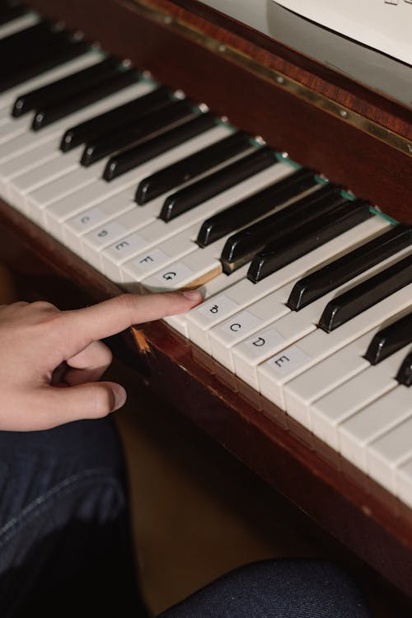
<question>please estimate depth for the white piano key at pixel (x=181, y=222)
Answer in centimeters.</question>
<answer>86.5 cm</answer>
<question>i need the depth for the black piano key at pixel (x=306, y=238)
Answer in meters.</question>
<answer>0.825 m</answer>
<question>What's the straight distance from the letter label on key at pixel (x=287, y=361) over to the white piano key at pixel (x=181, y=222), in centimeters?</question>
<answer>15.3 cm</answer>
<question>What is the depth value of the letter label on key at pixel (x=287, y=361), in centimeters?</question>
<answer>75.1 cm</answer>
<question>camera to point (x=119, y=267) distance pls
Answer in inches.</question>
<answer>32.9 in</answer>
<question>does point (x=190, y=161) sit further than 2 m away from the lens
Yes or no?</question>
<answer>No</answer>
